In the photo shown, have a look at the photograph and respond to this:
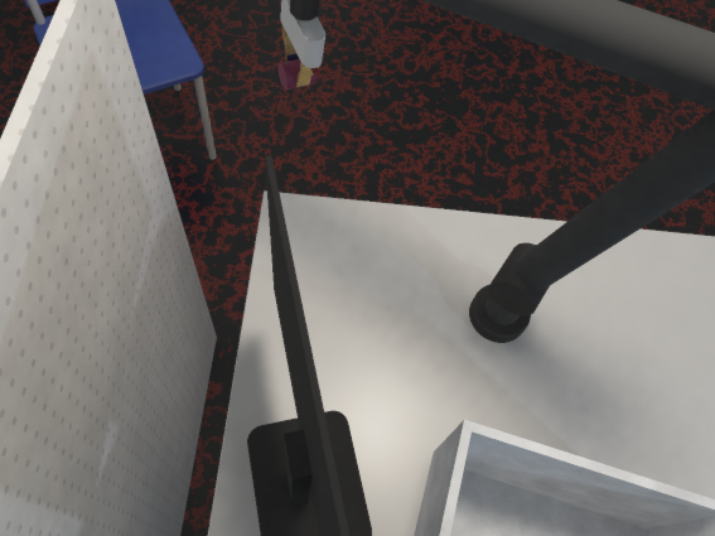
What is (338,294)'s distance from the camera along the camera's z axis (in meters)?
1.18

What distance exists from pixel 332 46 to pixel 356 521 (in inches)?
86.93

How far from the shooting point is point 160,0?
2112 mm

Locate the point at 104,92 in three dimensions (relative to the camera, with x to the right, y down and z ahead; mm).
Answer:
(-360, -249, 885)

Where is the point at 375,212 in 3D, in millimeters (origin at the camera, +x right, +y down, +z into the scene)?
(36, -113, 1271)

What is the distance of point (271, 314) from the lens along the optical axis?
1149 mm

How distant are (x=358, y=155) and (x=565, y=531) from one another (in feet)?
5.62

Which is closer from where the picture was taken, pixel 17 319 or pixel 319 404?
pixel 319 404

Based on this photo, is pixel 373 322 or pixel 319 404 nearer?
pixel 319 404

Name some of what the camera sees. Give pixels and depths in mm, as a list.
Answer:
- monitor [266,444]: 1032 mm

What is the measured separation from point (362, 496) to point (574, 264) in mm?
492

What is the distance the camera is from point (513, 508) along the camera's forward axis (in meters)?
1.03

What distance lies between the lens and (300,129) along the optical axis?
249.1 cm

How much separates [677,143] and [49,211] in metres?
0.72

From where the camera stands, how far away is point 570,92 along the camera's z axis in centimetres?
271.6

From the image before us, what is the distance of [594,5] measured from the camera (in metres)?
0.62

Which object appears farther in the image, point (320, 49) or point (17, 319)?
point (320, 49)

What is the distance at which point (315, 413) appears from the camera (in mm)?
572
